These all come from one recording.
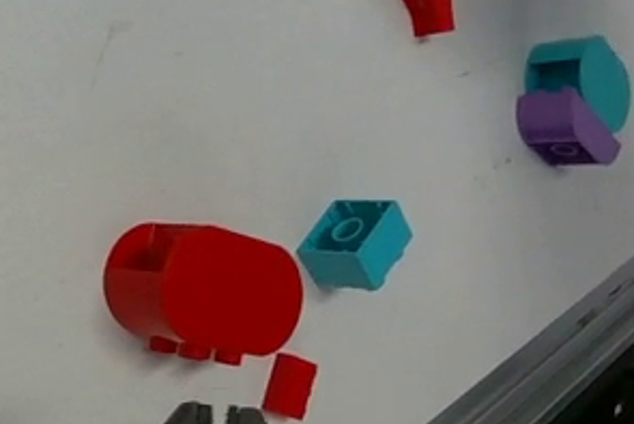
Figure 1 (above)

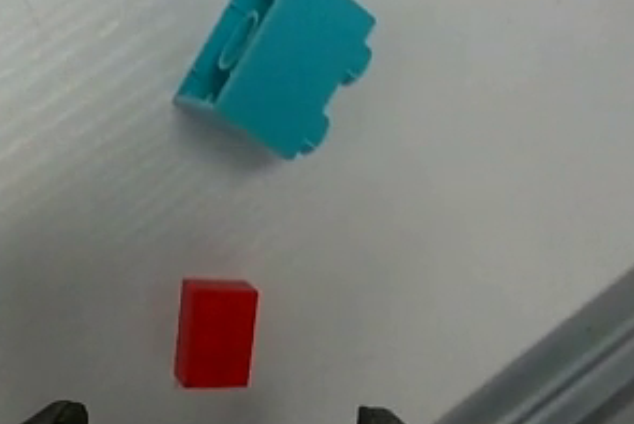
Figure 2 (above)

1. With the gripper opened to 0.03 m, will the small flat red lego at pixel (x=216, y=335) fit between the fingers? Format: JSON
{"estimate": true}
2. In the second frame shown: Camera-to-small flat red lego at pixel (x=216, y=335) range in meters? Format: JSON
{"estimate_m": 0.197}
